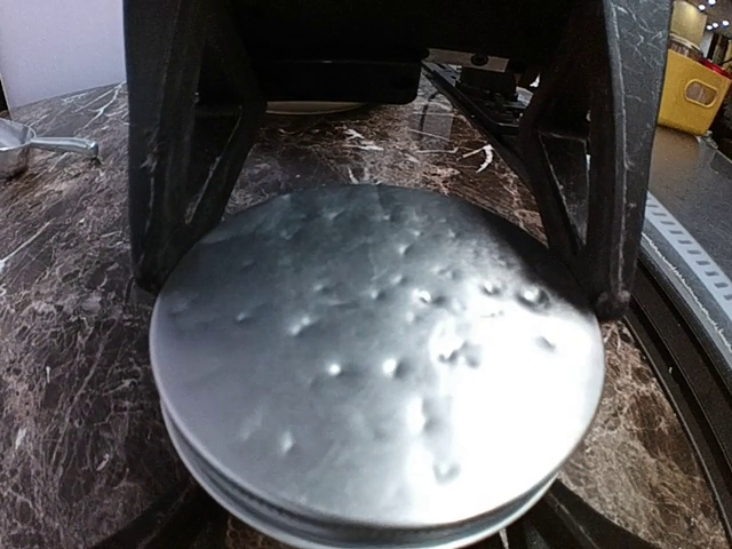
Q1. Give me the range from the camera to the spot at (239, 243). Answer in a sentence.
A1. The scene depth at the spot at (239, 243) is 7.6 centimetres.

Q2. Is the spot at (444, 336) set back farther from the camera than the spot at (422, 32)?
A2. no

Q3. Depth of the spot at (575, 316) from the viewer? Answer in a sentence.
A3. The spot at (575, 316) has a depth from the camera of 6.5 centimetres.

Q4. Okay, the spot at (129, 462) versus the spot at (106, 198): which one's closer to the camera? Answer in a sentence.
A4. When the spot at (129, 462) and the spot at (106, 198) are compared by distance to the camera, the closer is the spot at (129, 462).

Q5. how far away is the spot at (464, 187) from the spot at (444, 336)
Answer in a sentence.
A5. Taking depth into account, the spot at (444, 336) and the spot at (464, 187) are 19.3 centimetres apart.

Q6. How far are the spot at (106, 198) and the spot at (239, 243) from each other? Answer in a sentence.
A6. The segment joining the spot at (106, 198) and the spot at (239, 243) has a length of 19.7 centimetres.

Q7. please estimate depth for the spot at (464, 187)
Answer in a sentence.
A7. The spot at (464, 187) sits 23.5 centimetres from the camera.

